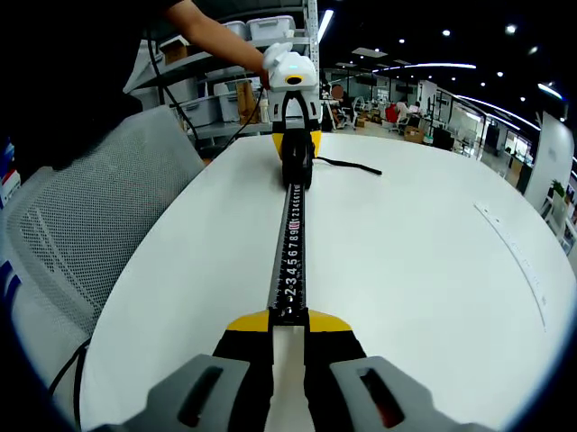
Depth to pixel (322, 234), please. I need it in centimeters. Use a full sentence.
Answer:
Relative to the camera, pixel (322, 234) sits at a depth of 20.6 cm.
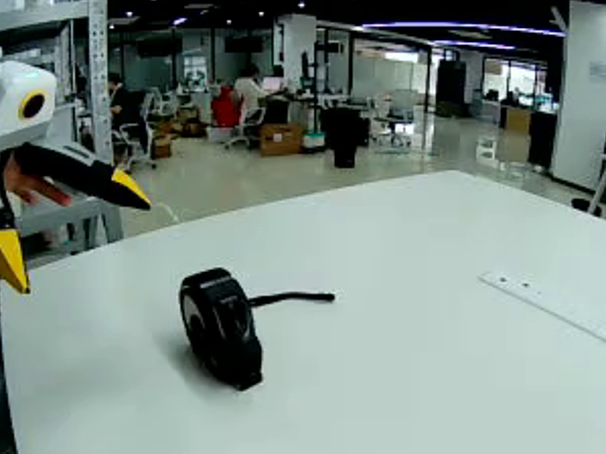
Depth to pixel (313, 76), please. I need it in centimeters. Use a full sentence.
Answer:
Relative to the camera, pixel (313, 76) sits at a depth of 547.9 cm.
